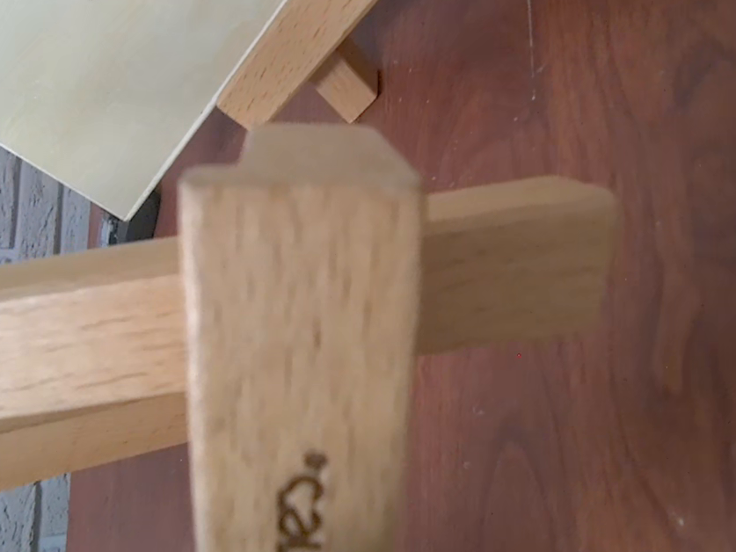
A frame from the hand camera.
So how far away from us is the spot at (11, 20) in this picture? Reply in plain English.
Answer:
About 22.4 centimeters.
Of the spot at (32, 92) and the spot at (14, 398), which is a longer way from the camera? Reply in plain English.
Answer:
I think the spot at (32, 92).
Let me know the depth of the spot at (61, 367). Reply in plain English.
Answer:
The camera is 7.7 centimeters from the spot at (61, 367).
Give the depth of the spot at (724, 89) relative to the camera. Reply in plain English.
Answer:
Approximately 14.1 centimeters.
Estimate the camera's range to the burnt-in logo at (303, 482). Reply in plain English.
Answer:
Around 5.8 centimeters.
